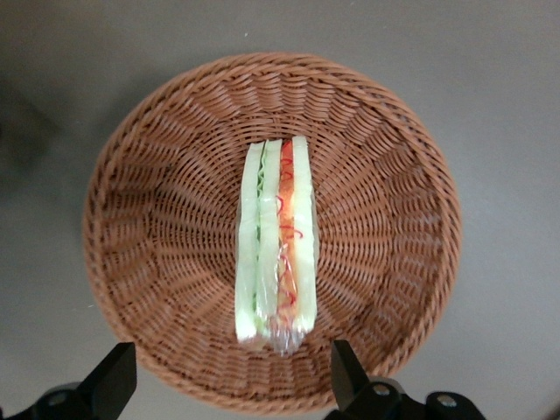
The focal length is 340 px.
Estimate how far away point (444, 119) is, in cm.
29.7
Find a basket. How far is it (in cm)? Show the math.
Position in the image: (157, 157)
Endpoints: (105, 316), (437, 148)
Size in pixels = sqrt((437 - 105)^2 + (316 - 148)^2) = 372 px
Physical size: about 29.1 cm
Depth = focal length * physical size / size in pixels = 340 * 29.1 / 372 = 26.6 cm
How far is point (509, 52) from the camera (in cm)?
28.8
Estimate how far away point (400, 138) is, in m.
0.261
